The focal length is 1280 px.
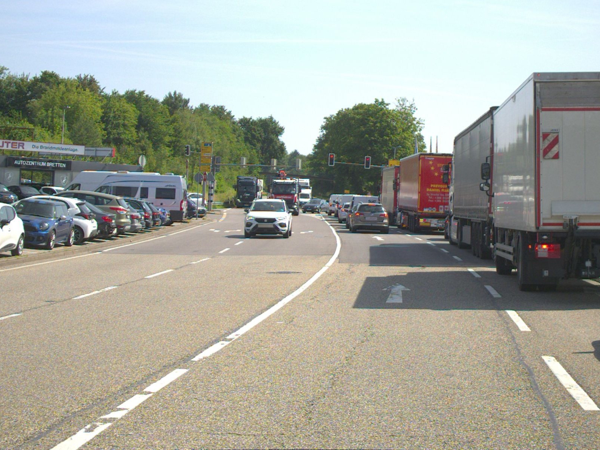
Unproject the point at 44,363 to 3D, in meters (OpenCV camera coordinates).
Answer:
(-2.44, 1.32, 12.27)

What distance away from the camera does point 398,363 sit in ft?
41.1

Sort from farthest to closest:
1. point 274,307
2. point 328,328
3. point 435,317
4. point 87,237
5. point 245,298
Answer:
point 87,237 → point 245,298 → point 274,307 → point 435,317 → point 328,328

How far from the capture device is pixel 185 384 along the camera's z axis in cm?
1092

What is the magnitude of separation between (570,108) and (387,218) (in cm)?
4073

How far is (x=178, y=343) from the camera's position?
14246 millimetres

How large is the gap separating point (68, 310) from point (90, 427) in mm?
10232

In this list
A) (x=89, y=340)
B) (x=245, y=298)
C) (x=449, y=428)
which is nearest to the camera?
(x=449, y=428)

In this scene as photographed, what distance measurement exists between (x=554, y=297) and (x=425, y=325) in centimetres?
584

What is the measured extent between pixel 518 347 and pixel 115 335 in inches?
182

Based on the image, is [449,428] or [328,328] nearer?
[449,428]

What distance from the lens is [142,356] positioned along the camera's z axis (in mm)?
12891

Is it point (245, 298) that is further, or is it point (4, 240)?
point (4, 240)

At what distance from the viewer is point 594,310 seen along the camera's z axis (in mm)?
19110

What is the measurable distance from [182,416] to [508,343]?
6.09 metres

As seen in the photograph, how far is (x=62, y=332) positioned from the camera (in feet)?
50.7

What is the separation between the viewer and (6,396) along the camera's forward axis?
10125 millimetres

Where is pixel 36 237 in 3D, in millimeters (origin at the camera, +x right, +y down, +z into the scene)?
(-7159, 340, 34895)

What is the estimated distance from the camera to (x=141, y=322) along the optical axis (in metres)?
16.7

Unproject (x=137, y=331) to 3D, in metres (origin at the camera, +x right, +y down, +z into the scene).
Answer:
(-1.97, 1.28, 15.58)

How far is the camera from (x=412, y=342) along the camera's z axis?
1454cm

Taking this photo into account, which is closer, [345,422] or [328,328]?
[345,422]

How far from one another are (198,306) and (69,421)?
1048cm
